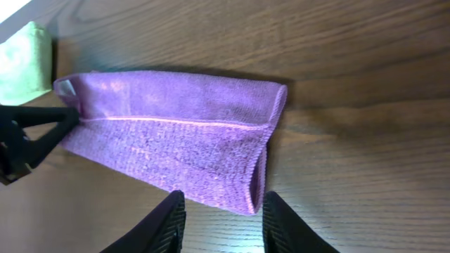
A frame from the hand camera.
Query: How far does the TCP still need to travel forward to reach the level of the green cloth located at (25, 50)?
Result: 30.4 centimetres
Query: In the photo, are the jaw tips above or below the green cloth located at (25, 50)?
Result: below
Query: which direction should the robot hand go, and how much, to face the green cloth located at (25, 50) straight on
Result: left: 31.7 centimetres, then up: 3.1 centimetres
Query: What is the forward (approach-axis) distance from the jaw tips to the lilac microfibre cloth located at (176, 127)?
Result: 13.0 centimetres
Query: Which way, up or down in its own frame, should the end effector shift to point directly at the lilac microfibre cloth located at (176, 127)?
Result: down
